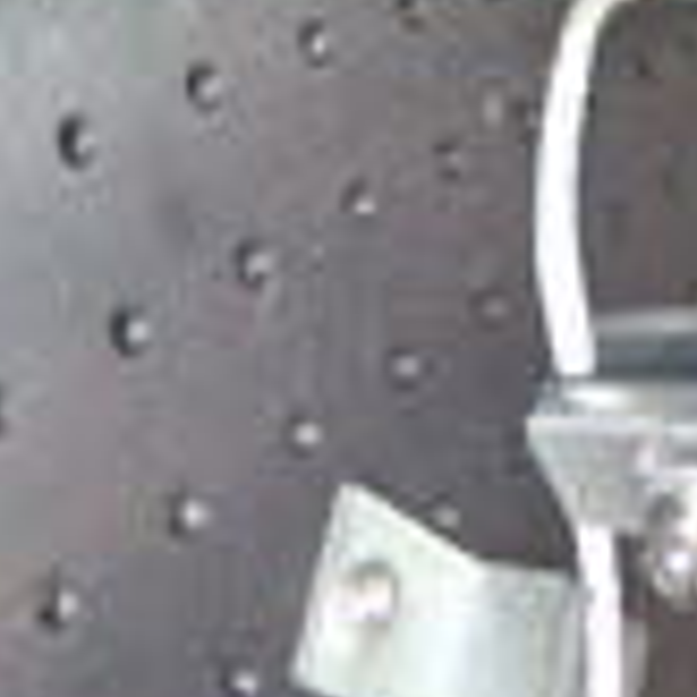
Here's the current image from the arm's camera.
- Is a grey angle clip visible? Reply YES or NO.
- YES.
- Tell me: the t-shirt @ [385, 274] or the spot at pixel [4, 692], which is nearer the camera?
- I can't see the t-shirt here.
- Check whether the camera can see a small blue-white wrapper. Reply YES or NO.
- NO.
